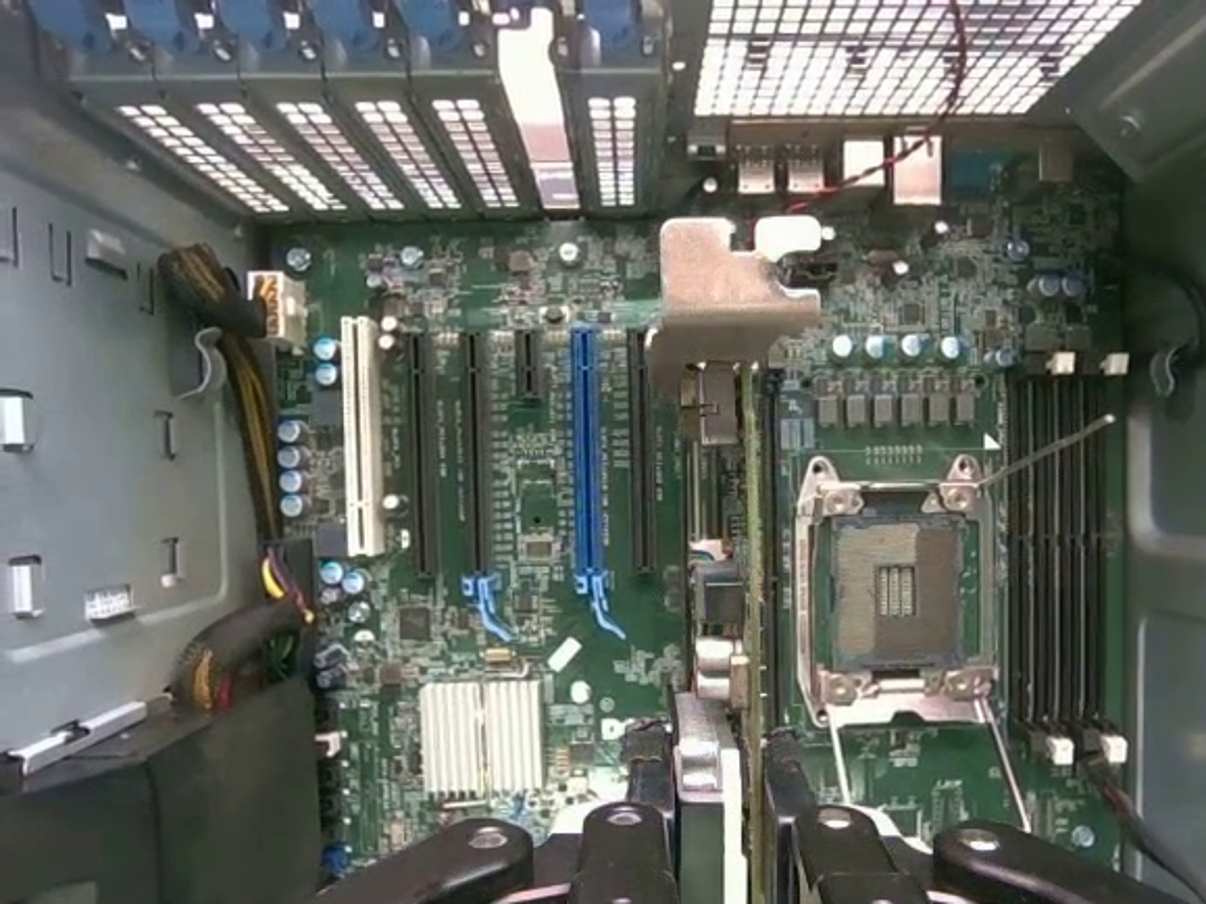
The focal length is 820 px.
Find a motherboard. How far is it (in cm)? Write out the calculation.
Pixel: (534, 550)
Edge pixels: (285, 514), (1122, 505)
Size in the image = sqrt((1122 - 285)^2 + (514 - 505)^2) = 837 px
Physical size ≈ 31.6 cm
Distance from the camera = focal length * physical size / size in the image = 820 * 31.6 / 837 = 31.0 cm
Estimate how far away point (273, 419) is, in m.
0.301
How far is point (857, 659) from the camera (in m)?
0.311
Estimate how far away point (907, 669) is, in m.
0.312
